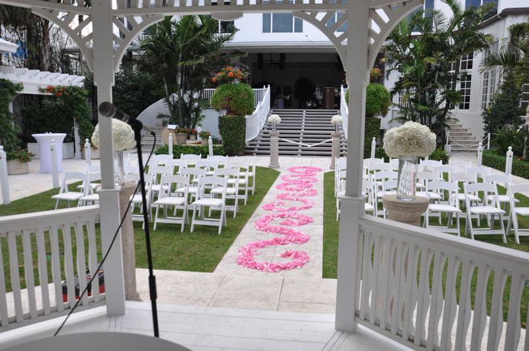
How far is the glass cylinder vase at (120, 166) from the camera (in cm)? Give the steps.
Endpoints: (118, 151), (120, 185)
Actual size: about 35.7 cm
Apparent size = sqrt((120 - 118)^2 + (185 - 151)^2) = 34 px
Focal length: about 430 px
Distance from the camera = focal length * actual size / apparent size = 430 * 35.7 / 34 = 451.5 cm
